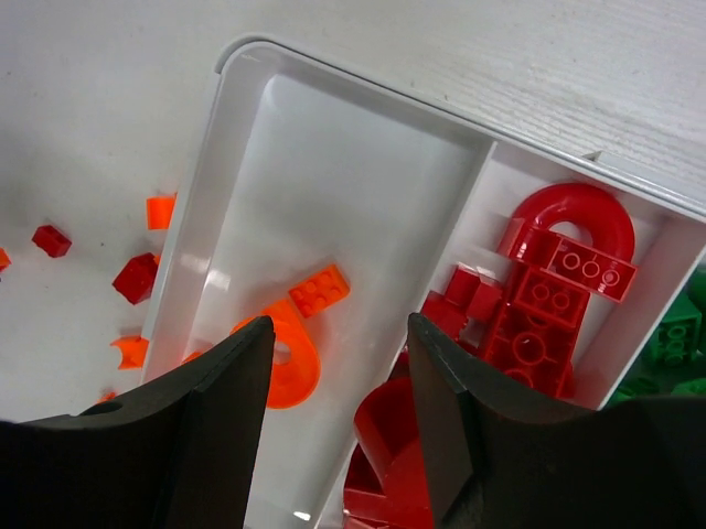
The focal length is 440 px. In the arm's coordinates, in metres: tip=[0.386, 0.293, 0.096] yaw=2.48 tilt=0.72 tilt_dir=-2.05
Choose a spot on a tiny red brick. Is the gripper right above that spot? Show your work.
Tiny red brick: pixel (50, 239)
Spot straight below the gripper: (364, 287)
Error right in the image ≈ -0.167 m
Error up in the image ≈ 0.023 m
Image right, in the arm's axes = (cos(yaw), sin(yaw)) = (cos(2.48), sin(2.48)) = (-0.789, 0.614)
Image up, in the arm's axes = (-sin(yaw), cos(yaw)) = (-0.614, -0.789)
Move = error right * image right + error up * image up = -0.167 * (-0.789, 0.614) + 0.023 * (-0.614, -0.789) = (0.118, -0.121) m
New position = tip + move = (0.386, 0.293) + (0.118, -0.121) = (0.504, 0.172) m
Distance to move = sqrt(0.118^2 + (-0.121)^2) = 0.169 m
Lined up (within 0.02 m)? 0.169 >= 0.02, so no
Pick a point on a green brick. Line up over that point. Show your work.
Green brick: pixel (673, 346)
Spot straight below the gripper: (364, 287)
Error right in the image ≈ 0.126 m
Error up in the image ≈ -0.017 m
Image right, in the arm's axes = (cos(yaw), sin(yaw)) = (cos(2.48), sin(2.48)) = (-0.789, 0.614)
Image up, in the arm's axes = (-sin(yaw), cos(yaw)) = (-0.614, -0.789)
Move = error right * image right + error up * image up = 0.126 * (-0.789, 0.614) + (-0.017) * (-0.614, -0.789) = (-0.089, 0.091) m
New position = tip + move = (0.386, 0.293) + (-0.089, 0.091) = (0.297, 0.384) m
Distance to move = sqrt((-0.089)^2 + 0.091^2) = 0.127 m
Lined up to begin with (within 0.02 m)? 0.127 >= 0.02, so no
